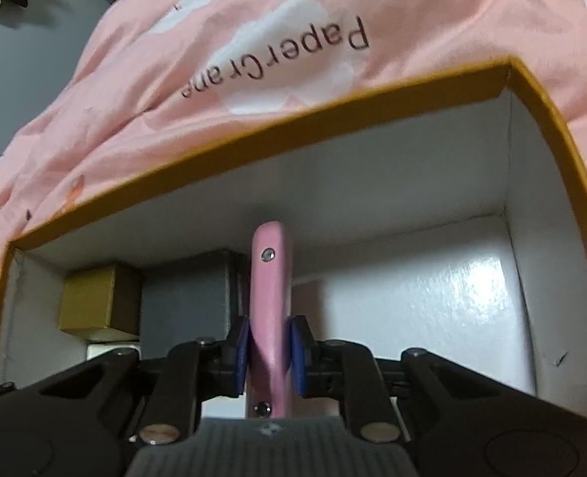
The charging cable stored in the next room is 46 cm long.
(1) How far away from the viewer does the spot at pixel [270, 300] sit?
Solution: Close to 13.6 centimetres.
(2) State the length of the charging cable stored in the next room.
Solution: 46 cm
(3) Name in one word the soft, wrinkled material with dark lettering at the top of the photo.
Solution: Fabric
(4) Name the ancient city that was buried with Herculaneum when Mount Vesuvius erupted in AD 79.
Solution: Pompeii
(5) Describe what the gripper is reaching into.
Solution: A white-lined box with a yellow-brown rim
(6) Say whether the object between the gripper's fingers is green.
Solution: No, it is pink.
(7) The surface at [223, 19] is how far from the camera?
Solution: It's roughly 30.2 centimetres from the lens.
